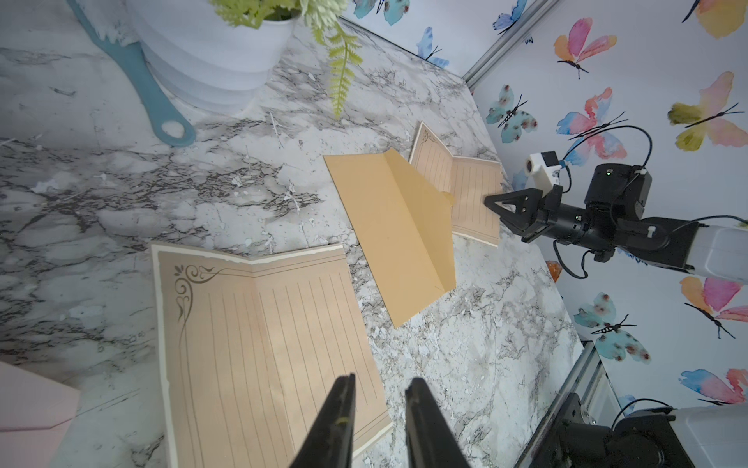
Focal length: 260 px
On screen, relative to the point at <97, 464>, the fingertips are higher.
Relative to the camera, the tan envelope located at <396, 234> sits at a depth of 0.37 meters.
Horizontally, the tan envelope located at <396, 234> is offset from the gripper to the right.
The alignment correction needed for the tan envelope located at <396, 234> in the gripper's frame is 0.03 meters right and 0.07 meters down.
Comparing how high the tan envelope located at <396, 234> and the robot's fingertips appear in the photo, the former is higher.
